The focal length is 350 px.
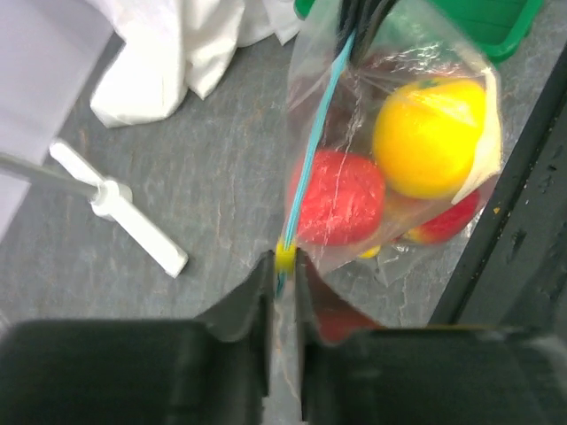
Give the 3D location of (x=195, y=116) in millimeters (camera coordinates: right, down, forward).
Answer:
(-138, -145, 513)

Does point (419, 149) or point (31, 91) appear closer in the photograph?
point (419, 149)

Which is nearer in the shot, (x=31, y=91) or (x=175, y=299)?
(x=175, y=299)

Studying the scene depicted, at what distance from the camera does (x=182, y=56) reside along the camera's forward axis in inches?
17.65

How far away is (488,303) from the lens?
31.3cm

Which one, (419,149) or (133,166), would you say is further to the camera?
(133,166)

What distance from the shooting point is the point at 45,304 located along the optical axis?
551 millimetres

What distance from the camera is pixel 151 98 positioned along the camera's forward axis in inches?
20.72

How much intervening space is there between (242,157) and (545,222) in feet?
1.12

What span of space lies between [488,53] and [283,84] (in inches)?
9.64

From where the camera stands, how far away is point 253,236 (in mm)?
427

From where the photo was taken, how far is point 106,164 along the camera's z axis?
570 millimetres

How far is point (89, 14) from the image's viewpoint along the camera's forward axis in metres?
0.62

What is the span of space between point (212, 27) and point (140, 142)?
0.701 ft

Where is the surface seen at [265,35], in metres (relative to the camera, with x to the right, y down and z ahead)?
(-0.033, -0.254, 0.491)

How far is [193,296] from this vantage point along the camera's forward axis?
0.44 metres
